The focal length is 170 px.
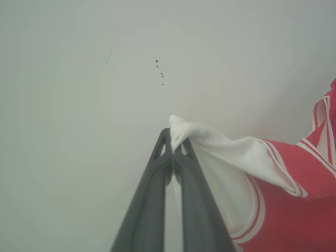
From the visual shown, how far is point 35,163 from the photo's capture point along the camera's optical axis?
352 mm

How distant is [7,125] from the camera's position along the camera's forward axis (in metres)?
0.342

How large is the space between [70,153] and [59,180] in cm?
6.3

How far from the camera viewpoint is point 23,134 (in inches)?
13.51

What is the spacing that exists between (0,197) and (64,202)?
12.2cm

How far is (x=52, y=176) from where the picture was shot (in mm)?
365

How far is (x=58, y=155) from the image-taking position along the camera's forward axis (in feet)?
1.174

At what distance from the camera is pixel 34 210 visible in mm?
379

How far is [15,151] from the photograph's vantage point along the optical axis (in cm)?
34.5

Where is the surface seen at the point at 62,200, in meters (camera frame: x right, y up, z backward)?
(-0.226, -0.160, -0.384)

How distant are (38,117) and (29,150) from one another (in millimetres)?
66

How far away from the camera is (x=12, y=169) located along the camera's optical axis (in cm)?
34.8

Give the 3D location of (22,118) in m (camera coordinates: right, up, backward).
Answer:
(-0.283, 0.014, -0.344)

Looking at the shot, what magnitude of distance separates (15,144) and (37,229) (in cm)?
20.2

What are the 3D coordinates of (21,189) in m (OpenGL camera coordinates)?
(-0.299, -0.131, -0.362)

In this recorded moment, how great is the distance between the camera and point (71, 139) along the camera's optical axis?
370 mm
